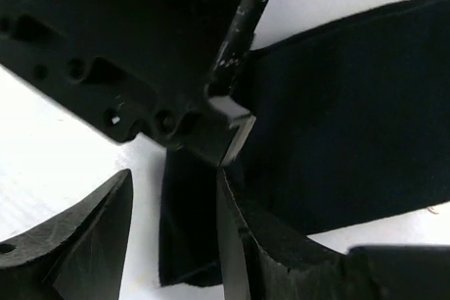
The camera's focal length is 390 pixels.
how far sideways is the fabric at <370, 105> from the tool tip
8.4 cm to the right
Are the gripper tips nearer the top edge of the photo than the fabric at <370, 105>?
no
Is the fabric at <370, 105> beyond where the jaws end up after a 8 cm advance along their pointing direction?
no
